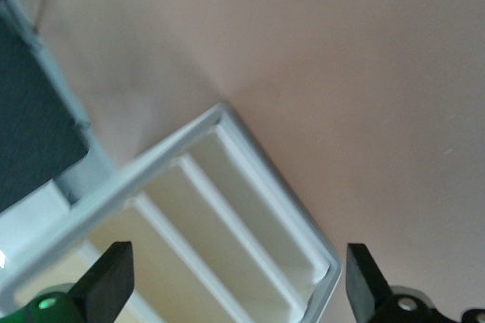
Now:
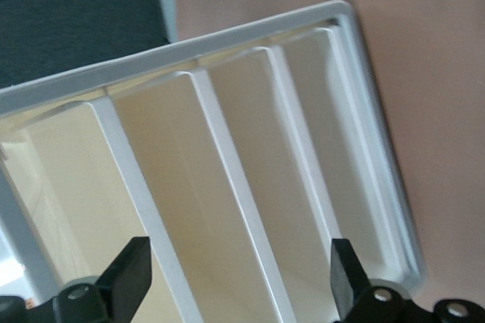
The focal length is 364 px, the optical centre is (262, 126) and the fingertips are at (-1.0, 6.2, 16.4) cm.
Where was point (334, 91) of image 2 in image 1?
[234, 164]
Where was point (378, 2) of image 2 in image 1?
[241, 99]
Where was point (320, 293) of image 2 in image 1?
[276, 307]
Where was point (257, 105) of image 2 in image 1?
[186, 197]
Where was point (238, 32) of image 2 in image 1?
[159, 158]
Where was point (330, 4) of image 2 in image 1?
[212, 110]
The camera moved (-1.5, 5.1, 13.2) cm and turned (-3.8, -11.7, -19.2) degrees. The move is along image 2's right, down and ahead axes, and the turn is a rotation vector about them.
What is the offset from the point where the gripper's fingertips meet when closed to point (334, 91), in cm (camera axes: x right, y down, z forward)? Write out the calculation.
In image 1: (234, 164)
Lens distortion: small
With the camera's turn undone = (234, 164) rotated by (3.8, 11.7, 19.2) degrees = (300, 141)
Disparity in y = 141 − 91 = 50 px
Pixels from centre = 141 − 126 = 15 px
Depth = (focal length × move down − pixels from centre × move ahead) ÷ disparity = (364 × 5.1 − 15 × 13.2) ÷ 50 = (1856.4 − 198) ÷ 50 = 1658.4 ÷ 50 = 33.2 cm
Right of the camera = (x − centre x) × depth ÷ focal length = (334 − 262) × 33.2 ÷ 364 = 6.6 cm
Down from the camera = (y − centre y) × depth ÷ focal length = (91 − 126) × 33.2 ÷ 364 = -3.2 cm
Offset = (right, down, depth) − fingertips = (6.6, -3.2, 33.2) − (-1.0, 6.2, 16.4) = (7.6, -9.4, 16.8) cm
Between the fingers? no
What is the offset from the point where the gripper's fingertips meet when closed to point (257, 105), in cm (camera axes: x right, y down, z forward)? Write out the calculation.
In image 1: (186, 197)
Lens distortion: small
With the camera's turn undone = (186, 197) rotated by (3.8, 11.7, 19.2) degrees = (246, 155)
Disparity in y = 155 − 105 = 50 px
Pixels from centre = 155 − 126 = 29 px
Depth = (focal length × move down − pixels from centre × move ahead) ÷ disparity = (364 × 5.1 − 29 × 13.2) ÷ 50 = (1856.4 − 382.8) ÷ 50 = 1473.6 ÷ 50 = 29.5 cm
Right of the camera = (x − centre x) × depth ÷ focal length = (257 − 262) × 29.5 ÷ 364 = -0.4 cm
Down from the camera = (y − centre y) × depth ÷ focal length = (105 − 126) × 29.5 ÷ 364 = -1.7 cm
Offset = (right, down, depth) − fingertips = (-0.4, -1.7, 29.5) − (-1.0, 6.2, 16.4) = (0.6, -7.9, 13.1) cm
Between the fingers? no
